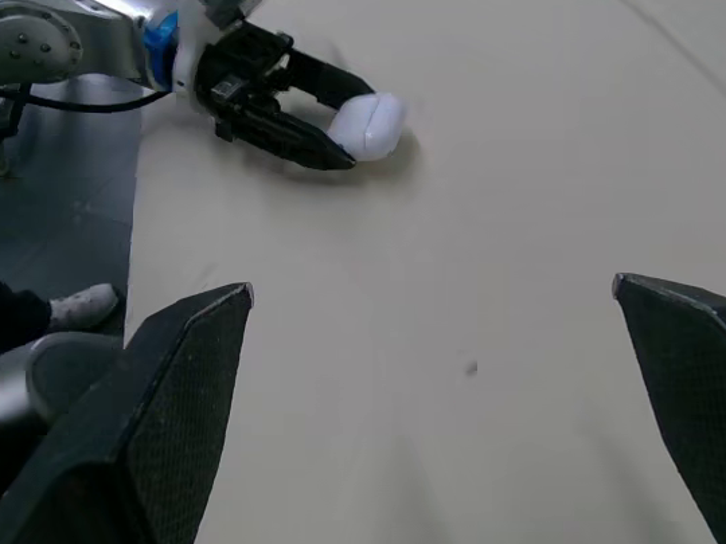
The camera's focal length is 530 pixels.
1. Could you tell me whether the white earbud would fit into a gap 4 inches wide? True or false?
true
